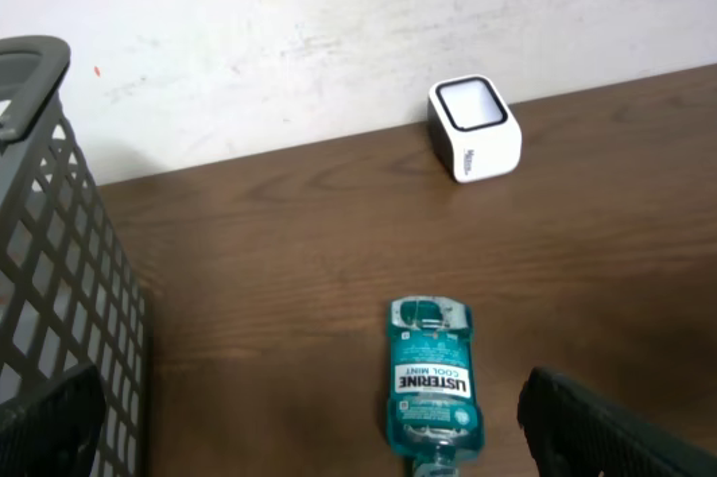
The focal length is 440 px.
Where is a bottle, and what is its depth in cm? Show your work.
Location: (434, 430)
Edge pixels: (391, 386), (473, 386)
Size in the image = 473 - 391 = 82 px
Real size ≈ 6.3 cm
Depth = focal length · real size / size in the image = 440 · 6.3 / 82 = 33.8 cm
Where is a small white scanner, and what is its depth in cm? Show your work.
Location: (473, 127)
Edge pixels: (461, 77), (486, 177)
Size in the image = √((486 - 461)² + (177 - 77)²) = 103 px
Real size ≈ 13.6 cm
Depth = focal length · real size / size in the image = 440 · 13.6 / 103 = 58.1 cm
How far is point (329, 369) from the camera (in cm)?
40.1
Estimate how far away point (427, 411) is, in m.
0.325
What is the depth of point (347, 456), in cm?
34.6
